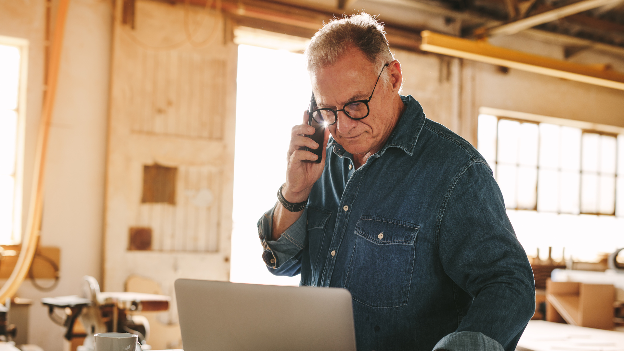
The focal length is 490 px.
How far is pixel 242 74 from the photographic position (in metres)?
5.17

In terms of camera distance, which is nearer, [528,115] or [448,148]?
[448,148]

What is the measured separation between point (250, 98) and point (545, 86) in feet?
13.6

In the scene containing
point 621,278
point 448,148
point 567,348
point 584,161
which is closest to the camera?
point 448,148

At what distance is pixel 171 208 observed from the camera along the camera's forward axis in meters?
4.53

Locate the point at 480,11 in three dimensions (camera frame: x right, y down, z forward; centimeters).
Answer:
(204, -198, 594)

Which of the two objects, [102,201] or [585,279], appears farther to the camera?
[102,201]

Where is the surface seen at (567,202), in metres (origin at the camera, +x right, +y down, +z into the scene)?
(3.63, 0.38, 6.95)

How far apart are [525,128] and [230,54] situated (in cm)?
422

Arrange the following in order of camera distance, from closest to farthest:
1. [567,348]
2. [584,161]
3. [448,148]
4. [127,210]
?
1. [448,148]
2. [567,348]
3. [127,210]
4. [584,161]

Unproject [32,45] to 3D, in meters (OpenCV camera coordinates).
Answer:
(-2.37, -1.11, 4.16)

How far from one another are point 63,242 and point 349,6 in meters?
3.66

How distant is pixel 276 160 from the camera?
540 centimetres

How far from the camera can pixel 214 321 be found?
1.04 m

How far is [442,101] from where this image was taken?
586 centimetres

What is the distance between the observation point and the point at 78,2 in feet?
14.2

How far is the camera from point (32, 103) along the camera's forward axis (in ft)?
13.6

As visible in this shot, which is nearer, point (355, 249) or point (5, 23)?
point (355, 249)

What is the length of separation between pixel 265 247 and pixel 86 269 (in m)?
3.25

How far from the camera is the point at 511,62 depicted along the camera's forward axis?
4.08 meters

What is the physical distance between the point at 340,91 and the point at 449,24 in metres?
5.25

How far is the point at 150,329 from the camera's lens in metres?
4.30

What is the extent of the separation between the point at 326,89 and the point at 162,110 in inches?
137
